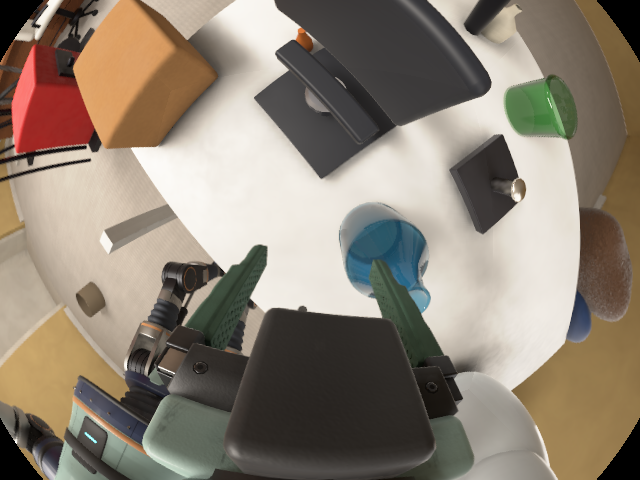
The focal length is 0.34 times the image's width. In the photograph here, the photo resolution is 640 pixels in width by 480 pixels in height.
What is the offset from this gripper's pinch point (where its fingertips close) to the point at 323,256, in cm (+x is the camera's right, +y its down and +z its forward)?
(0.6, 0.8, 17.3)

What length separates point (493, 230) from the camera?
0.319 m

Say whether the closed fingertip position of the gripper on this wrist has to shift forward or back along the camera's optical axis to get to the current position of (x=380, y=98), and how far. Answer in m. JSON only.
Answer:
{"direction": "back", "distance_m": 0.051}

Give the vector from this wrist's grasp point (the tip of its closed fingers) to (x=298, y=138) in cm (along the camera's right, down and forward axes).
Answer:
(-2.8, -14.9, 9.7)

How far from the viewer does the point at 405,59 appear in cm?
6.5

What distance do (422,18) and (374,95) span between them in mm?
83

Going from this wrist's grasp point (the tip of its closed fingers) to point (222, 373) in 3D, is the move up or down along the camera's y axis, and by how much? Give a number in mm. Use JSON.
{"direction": "down", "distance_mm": 19}

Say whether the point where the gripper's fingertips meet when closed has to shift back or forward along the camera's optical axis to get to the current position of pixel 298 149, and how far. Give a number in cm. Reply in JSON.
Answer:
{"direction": "forward", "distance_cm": 10.2}

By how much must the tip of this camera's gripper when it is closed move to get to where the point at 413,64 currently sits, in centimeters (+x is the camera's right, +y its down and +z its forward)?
(3.8, -8.9, -10.4)

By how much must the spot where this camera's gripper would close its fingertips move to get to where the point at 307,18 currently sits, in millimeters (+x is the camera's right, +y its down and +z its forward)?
(-7, -156, -80)

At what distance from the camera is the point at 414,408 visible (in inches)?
1.02

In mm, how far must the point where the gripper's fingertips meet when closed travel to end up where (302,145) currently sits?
173

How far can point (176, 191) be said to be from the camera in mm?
306

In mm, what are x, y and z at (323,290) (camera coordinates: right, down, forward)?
(6, 84, 362)

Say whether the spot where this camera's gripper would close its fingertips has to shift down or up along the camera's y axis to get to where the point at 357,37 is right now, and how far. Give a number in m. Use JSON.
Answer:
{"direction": "up", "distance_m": 0.118}

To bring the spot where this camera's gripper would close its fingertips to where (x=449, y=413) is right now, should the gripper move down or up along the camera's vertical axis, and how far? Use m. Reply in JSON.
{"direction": "down", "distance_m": 0.031}

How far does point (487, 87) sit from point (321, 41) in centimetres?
11.6

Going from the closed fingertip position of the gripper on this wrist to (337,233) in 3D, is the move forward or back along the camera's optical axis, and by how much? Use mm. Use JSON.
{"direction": "forward", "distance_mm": 160}

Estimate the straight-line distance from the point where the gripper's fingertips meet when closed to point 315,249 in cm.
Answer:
16.9

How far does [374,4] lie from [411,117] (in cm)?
6.9
